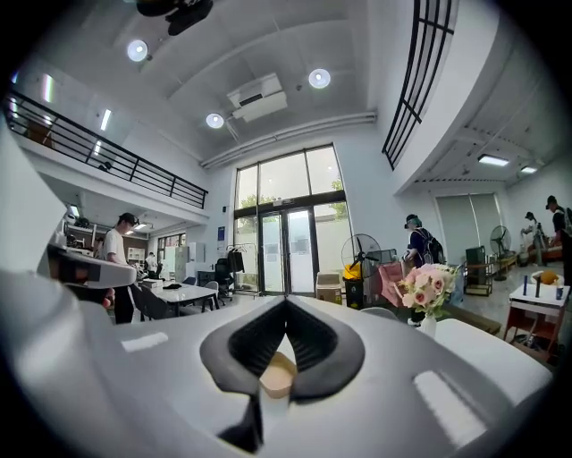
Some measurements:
<question>Which is nearest the camera out of point (x=360, y=293) and point (x=333, y=127)? Reply in plain English.</question>
<answer>The nearer one is point (x=360, y=293).</answer>
<question>For this image, determine the depth of point (x=369, y=220). Reply in plain English.</question>
<answer>It's 2.84 m away.</answer>
<question>I need to know which of point (x=373, y=252) and point (x=272, y=222) is farther from the camera. Reply in plain English.</question>
<answer>Point (x=272, y=222) is the more distant one.</answer>
<question>Quick one: depth of point (x=295, y=199)? Reply in plain English.</question>
<answer>I'd estimate 3.79 m.</answer>
<question>Compute the depth of point (x=197, y=203) in camera coordinates. Reply in plain English.</question>
<answer>About 4.31 m from the camera.</answer>
